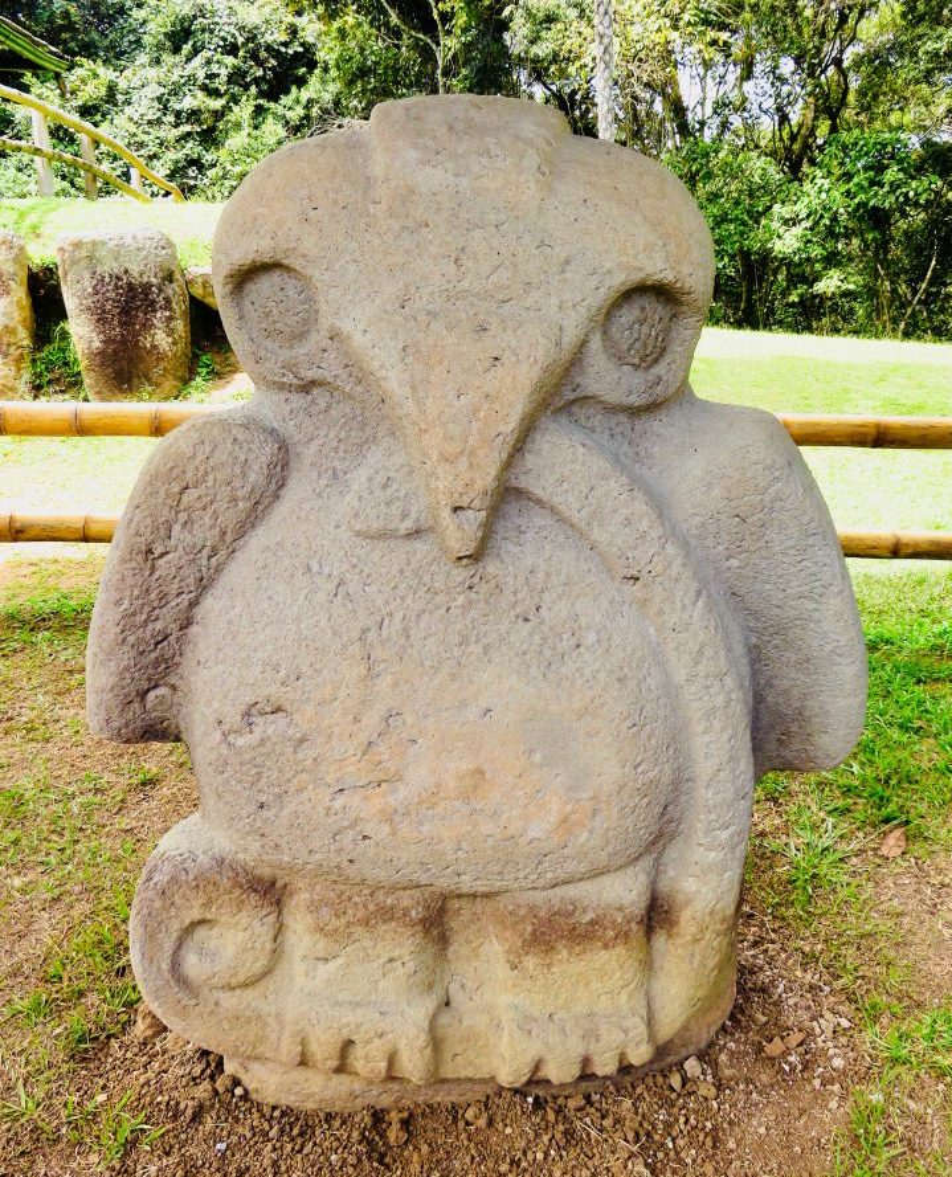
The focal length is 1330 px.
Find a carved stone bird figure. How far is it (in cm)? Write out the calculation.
Pixel: (461, 621)
Edge pixels: (437, 1098), (501, 105)
Span in the image = √((501 - 437)² + (1098 - 105)²) = 995 px
True span ≈ 138.0 cm
Depth = focal length · true span / span in the image = 1330 · 138.0 / 995 = 184.5 cm
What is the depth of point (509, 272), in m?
1.747
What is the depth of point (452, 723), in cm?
182.2
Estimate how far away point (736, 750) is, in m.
1.874
